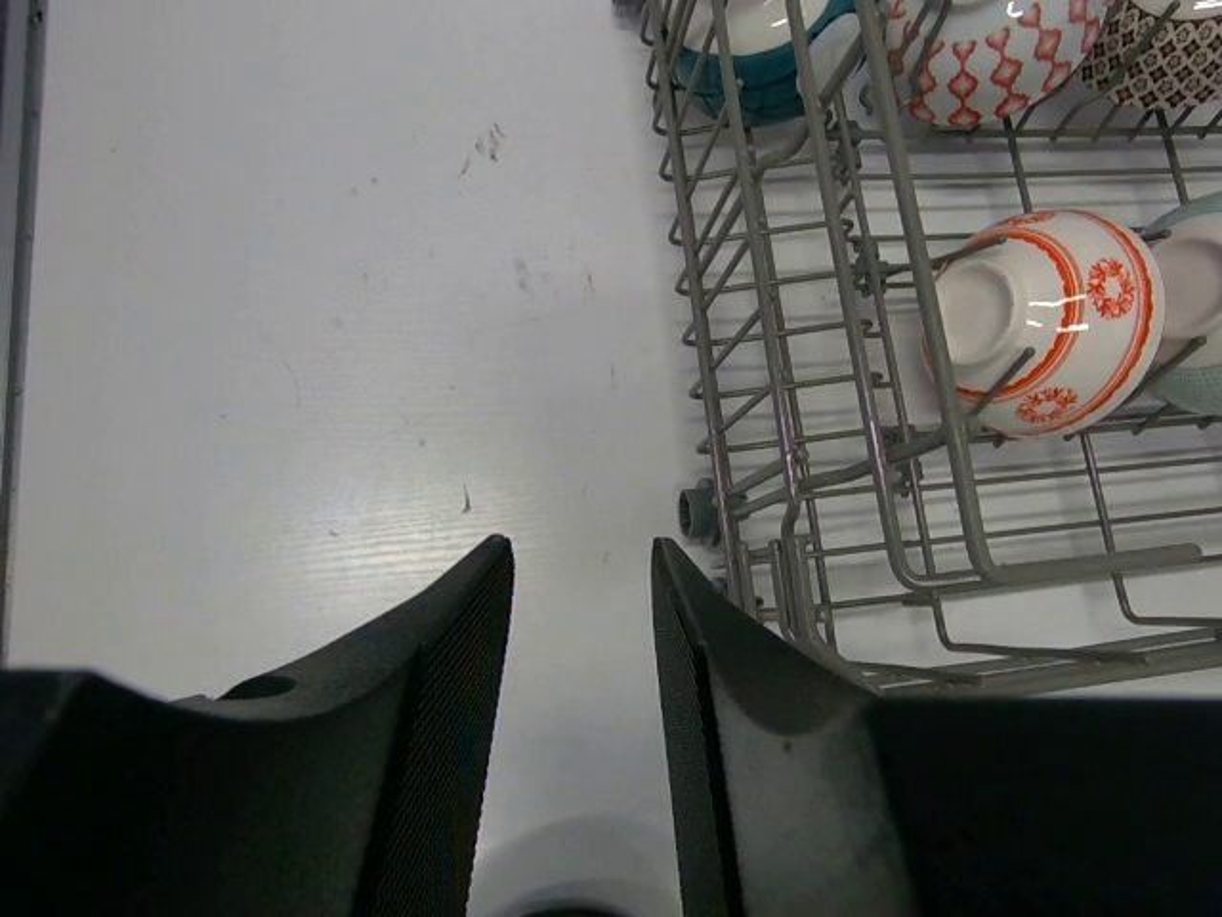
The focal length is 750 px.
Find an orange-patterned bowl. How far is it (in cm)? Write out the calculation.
Location: (1066, 287)
Edge pixels: (1033, 215), (1079, 428)
Apparent size = √((1079 − 1033)² + (428 − 215)²) = 218 px
Physical size ≈ 10.3 cm
Depth = focal length × physical size ÷ apparent size = 750 × 10.3 ÷ 218 = 35.4 cm
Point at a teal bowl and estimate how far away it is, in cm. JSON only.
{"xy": [766, 67], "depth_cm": 36.0}
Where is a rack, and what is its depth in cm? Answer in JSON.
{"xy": [825, 405], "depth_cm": 41.6}
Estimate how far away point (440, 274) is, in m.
0.423
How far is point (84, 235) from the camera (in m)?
0.403
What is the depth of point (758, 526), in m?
0.397
